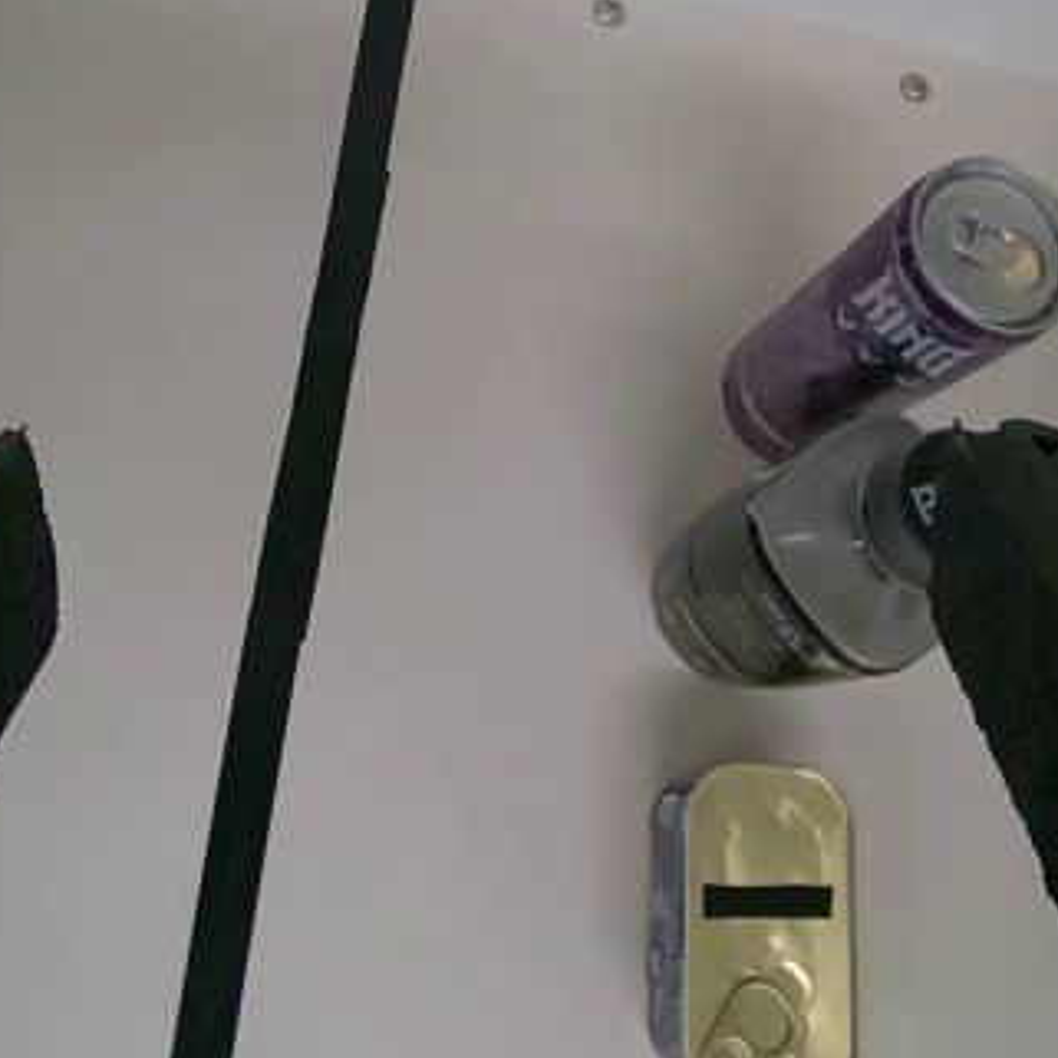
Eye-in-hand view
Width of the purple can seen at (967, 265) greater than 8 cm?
No
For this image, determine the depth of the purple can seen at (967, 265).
Approximately 36.3 cm
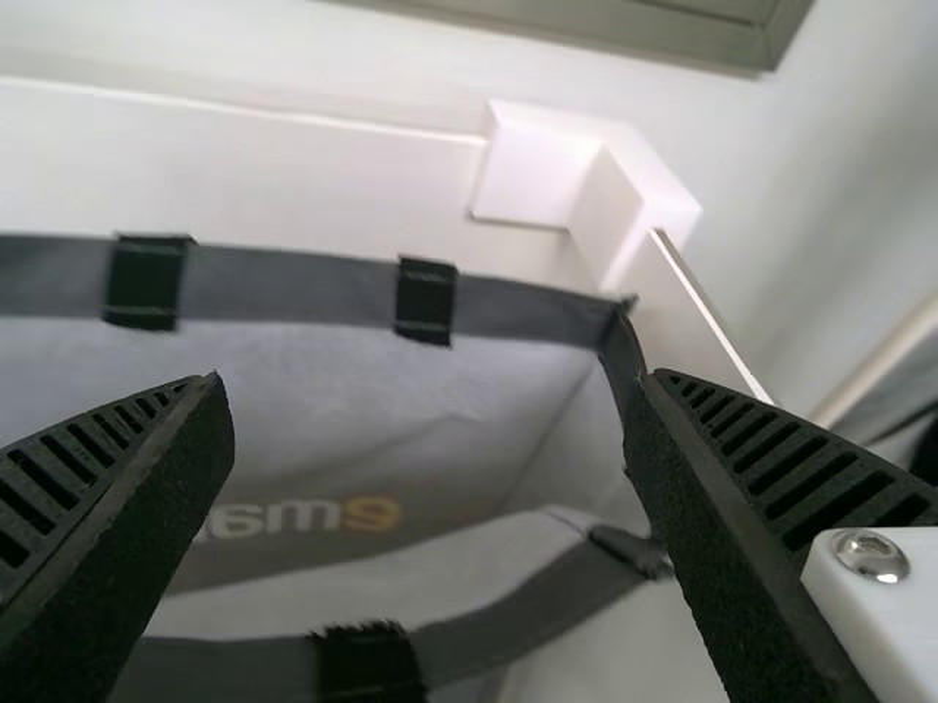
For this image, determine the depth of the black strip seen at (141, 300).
Approximately 21.8 cm
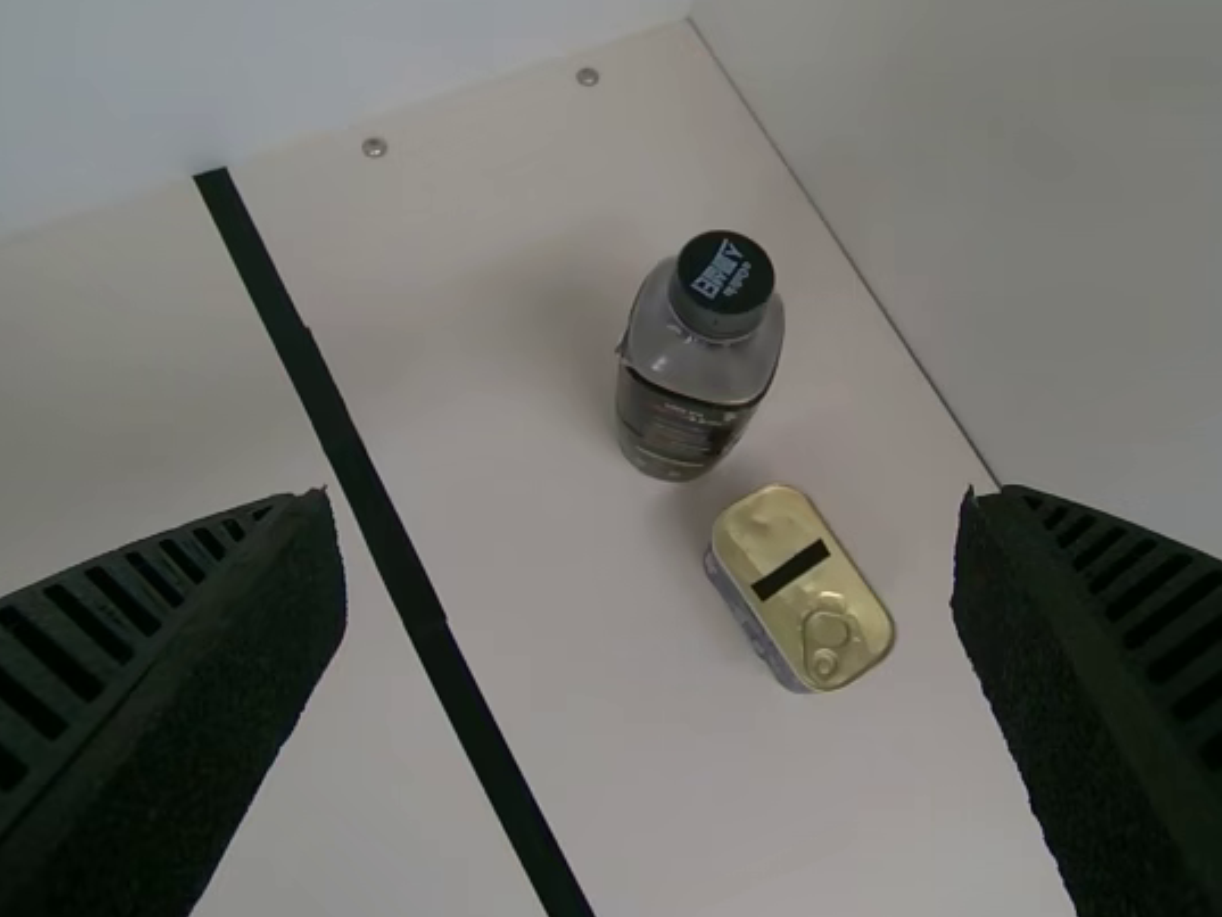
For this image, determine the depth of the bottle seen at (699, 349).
Approximately 36.2 cm
